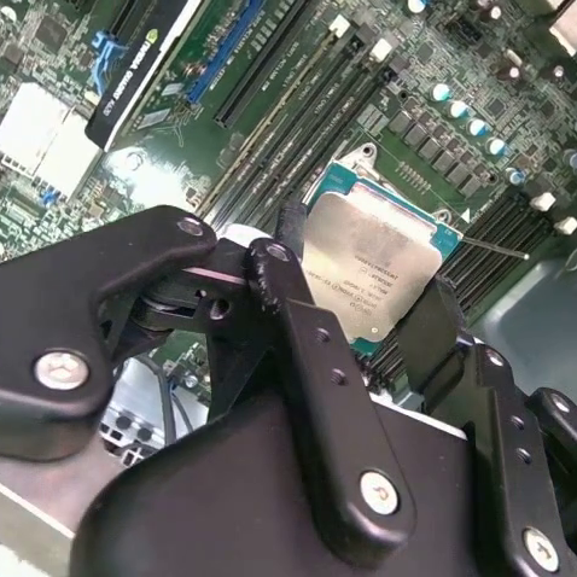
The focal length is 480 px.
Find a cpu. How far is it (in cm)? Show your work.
Location: (373, 268)
Edges: (308, 192), (416, 300)
Size in the image = √((416 − 308)² + (300 − 192)²) = 153 px
Actual size ≈ 4.7 cm
Distance = focal length × actual size ÷ size in the image = 480 × 4.7 ÷ 153 = 14.7 cm
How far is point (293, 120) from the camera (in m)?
0.24
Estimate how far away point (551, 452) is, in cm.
10.5
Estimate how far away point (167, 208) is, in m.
0.11
